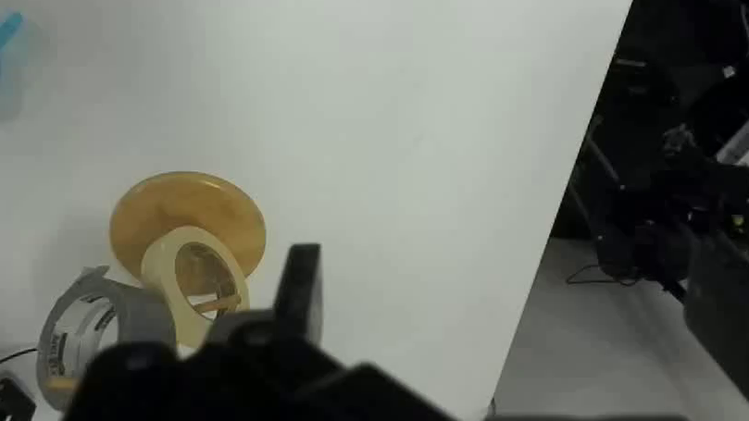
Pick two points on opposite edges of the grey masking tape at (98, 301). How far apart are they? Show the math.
True size ≈ 11.0 cm
Opposite edges: (37, 360), (160, 292)
Size in pixels = √((160 - 37)² + (360 - 292)²) = 141 px
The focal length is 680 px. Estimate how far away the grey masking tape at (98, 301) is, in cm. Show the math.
Depth = focal length · true size / size in pixels = 680 · 11.0 / 141 = 53.0 cm
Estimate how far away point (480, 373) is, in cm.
90.1
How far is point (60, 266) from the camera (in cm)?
75.0
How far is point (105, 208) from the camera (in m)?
0.71
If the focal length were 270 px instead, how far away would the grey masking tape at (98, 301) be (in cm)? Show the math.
Depth = focal length · true size / size in pixels = 270 · 11.0 / 141 = 21.1 cm
